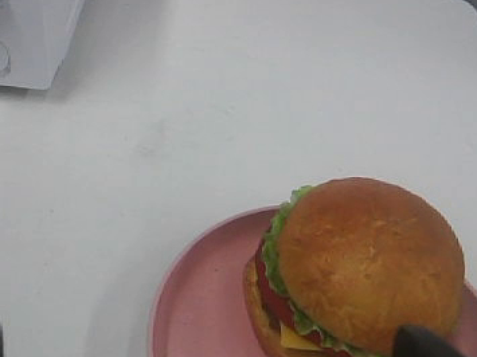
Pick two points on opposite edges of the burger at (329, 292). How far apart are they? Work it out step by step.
True span ~ 11.9 cm
Edges: (260, 343), (439, 213)
Span in the image = sqrt((439 - 260)**2 + (343 - 213)**2) = 221 px
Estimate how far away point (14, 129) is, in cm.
50.6
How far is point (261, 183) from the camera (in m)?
0.486
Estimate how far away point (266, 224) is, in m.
0.434
